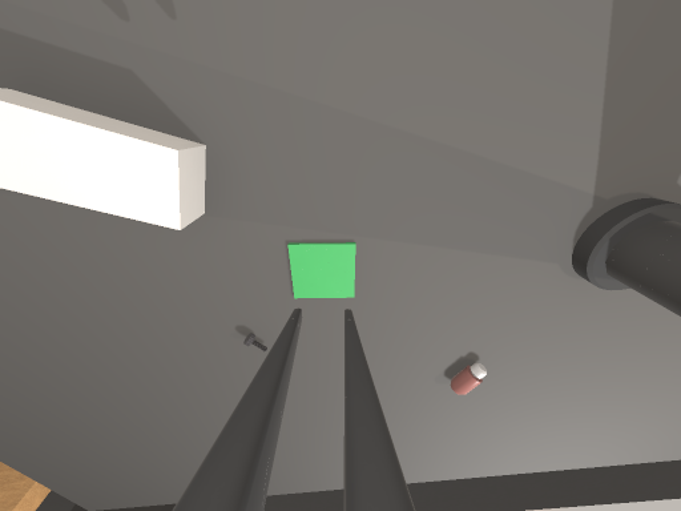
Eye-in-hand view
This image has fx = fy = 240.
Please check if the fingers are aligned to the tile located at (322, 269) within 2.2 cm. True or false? False.
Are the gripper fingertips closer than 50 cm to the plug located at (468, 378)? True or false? True.
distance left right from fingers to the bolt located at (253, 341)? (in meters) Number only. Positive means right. -0.093
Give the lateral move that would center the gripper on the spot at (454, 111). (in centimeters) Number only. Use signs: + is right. 9.3
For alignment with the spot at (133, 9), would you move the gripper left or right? left
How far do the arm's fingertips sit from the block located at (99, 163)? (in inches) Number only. 7.1
